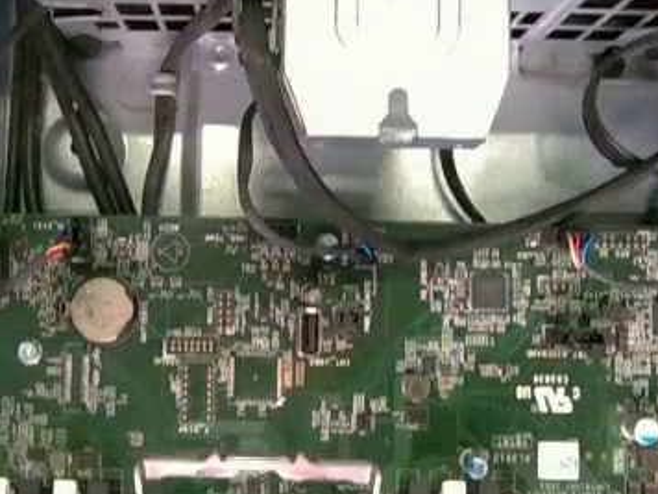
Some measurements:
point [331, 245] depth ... 0.236m
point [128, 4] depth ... 0.220m
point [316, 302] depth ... 0.231m
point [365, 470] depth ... 0.232m
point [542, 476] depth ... 0.237m
